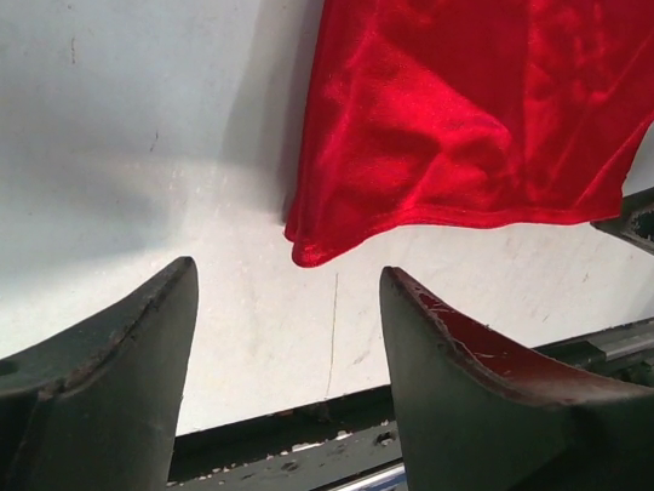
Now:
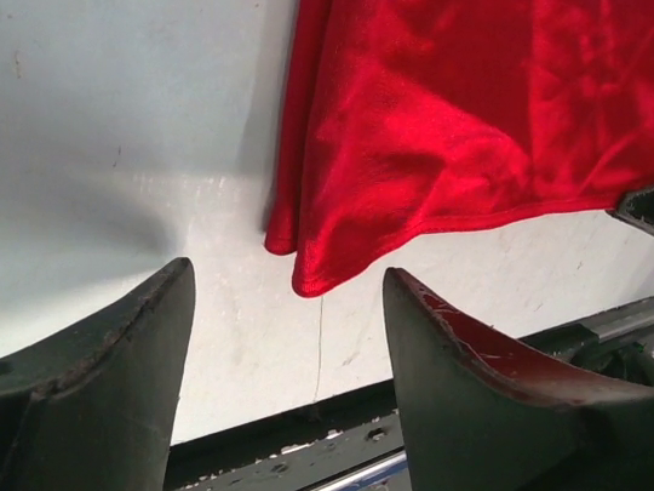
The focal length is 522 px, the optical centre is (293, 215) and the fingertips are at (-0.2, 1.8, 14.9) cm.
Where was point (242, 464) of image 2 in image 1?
[254, 459]
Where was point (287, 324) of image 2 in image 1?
[302, 317]
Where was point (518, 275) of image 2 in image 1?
[525, 284]
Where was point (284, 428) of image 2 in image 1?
[294, 426]
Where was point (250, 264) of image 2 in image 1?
[269, 254]
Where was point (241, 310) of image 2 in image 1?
[259, 300]
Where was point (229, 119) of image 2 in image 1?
[253, 112]
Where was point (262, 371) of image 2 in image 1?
[276, 363]
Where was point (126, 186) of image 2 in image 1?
[160, 170]
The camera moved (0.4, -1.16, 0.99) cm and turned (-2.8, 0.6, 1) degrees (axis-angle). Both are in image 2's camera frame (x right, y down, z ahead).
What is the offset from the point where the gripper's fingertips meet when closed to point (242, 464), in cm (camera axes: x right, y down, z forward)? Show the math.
Same point in image 1: (254, 459)
Lens distortion: small
With the camera's turn undone = (254, 459) rotated by (2.8, -0.6, -1) degrees = (253, 429)
Disparity in y = 429 - 464 = -35 px
Pixels from centre = 429 - 215 = 214 px
Depth = (focal length × move down - pixels from centre × move ahead) / disparity = (522 × (-1.16) - 214 × 0.99) / (-35) = (-605.52 - 211.86) / (-35) = -817.38 / (-35) = 23.4 cm
Right of the camera = (x - centre x) × depth / focal length = (242 - 293) × 23.4 / 522 = -2.3 cm
Down from the camera = (y - centre y) × depth / focal length = (464 - 215) × 23.4 / 522 = 11.2 cm
Offset = (right, down, depth) - fingertips = (-2.3, 11.2, 23.4) - (-0.2, 1.8, 14.9) = (-2.1, 9.4, 8.5) cm
Between the fingers? no
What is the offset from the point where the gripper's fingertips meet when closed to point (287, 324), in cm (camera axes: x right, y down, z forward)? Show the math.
Same point in image 1: (302, 317)
Lens distortion: small
With the camera's turn undone = (302, 317) rotated by (2.8, -0.6, -1) degrees = (298, 291)
Disparity in y = 291 - 324 = -33 px
Pixels from centre = 291 - 215 = 76 px
Depth = (focal length × move down - pixels from centre × move ahead) / disparity = (522 × (-1.16) - 76 × 0.99) / (-33) = (-605.52 - 75.24) / (-33) = -680.76 / (-33) = 20.6 cm
Right of the camera = (x - centre x) × depth / focal length = (287 - 293) × 20.6 / 522 = -0.2 cm
Down from the camera = (y - centre y) × depth / focal length = (324 - 215) × 20.6 / 522 = 4.3 cm
Offset = (right, down, depth) - fingertips = (-0.2, 4.3, 20.6) - (-0.2, 1.8, 14.9) = (0.0, 2.5, 5.7) cm
Between the fingers? no
